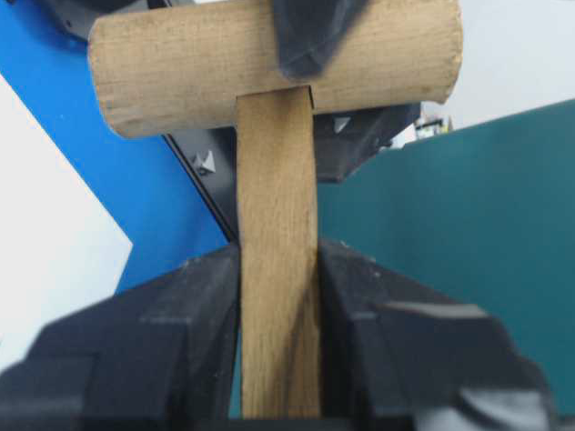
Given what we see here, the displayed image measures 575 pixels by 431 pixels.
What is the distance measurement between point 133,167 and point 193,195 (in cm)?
10.7

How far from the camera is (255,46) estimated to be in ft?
0.513

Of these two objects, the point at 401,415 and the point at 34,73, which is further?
the point at 34,73

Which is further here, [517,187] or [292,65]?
[517,187]

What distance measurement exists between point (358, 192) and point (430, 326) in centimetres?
56.7

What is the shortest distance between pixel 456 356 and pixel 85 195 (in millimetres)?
438

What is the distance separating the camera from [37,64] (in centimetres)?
46.4

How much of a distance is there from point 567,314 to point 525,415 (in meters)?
0.438

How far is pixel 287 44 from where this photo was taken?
0.128 m

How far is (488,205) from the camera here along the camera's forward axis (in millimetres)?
552

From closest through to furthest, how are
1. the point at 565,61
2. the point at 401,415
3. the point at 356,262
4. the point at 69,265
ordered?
the point at 401,415, the point at 356,262, the point at 69,265, the point at 565,61

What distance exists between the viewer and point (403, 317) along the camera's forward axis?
8.2 cm

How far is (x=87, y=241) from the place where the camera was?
459 millimetres

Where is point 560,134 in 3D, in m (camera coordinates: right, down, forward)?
(0.258, -0.077, 0.560)

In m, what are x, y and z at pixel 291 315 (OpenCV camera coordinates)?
(0.001, 0.024, 0.143)

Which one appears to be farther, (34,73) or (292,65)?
(34,73)

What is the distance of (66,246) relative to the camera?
436 mm

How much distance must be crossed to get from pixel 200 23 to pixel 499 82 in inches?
82.55

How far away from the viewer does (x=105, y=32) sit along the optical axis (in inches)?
6.27

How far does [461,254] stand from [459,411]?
0.489 meters

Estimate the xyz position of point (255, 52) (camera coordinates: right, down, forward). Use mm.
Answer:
(-9, -43, 156)

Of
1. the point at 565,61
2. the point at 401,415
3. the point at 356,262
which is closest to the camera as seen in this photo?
the point at 401,415

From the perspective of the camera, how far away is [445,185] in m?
0.593
